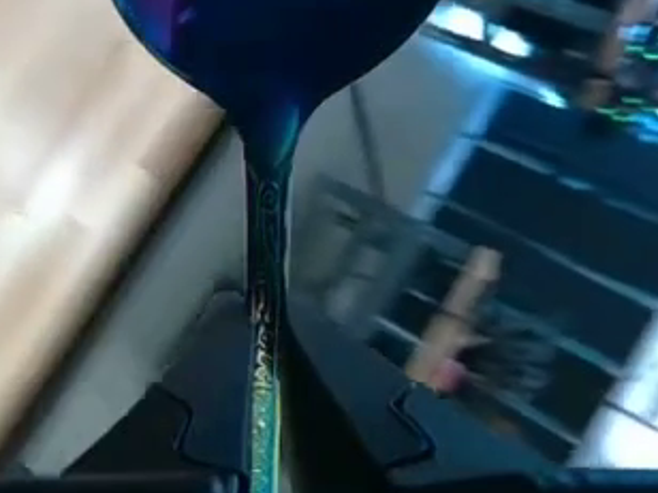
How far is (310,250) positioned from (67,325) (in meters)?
3.09

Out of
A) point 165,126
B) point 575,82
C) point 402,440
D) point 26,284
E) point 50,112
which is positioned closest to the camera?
point 402,440

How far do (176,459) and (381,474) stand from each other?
0.02 metres

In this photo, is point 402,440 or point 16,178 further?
point 16,178

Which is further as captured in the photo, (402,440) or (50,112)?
(50,112)

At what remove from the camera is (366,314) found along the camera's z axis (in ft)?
10.30

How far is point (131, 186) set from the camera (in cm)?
45.5

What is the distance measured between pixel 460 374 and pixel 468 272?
2.925 ft

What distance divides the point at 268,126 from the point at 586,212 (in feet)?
13.74

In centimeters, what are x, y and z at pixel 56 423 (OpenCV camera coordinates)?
(-20.4, 13.3, 50.2)

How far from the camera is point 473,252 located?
3065 mm

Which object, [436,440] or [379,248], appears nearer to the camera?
[436,440]

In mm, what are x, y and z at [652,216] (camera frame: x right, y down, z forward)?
(1656, -163, 3950)

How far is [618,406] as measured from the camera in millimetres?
3880

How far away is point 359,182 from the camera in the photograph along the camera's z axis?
3.67 meters

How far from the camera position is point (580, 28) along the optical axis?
311.5cm

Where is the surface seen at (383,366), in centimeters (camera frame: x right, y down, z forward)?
(0.6, 1.4, 8.4)

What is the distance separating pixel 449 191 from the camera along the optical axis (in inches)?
168.76

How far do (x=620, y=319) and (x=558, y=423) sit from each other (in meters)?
0.67

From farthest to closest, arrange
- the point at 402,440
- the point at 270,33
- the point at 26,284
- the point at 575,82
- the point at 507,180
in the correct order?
the point at 507,180
the point at 575,82
the point at 26,284
the point at 270,33
the point at 402,440

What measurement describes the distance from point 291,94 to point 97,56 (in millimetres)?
298

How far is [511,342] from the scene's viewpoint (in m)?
3.88

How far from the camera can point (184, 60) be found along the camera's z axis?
100 millimetres
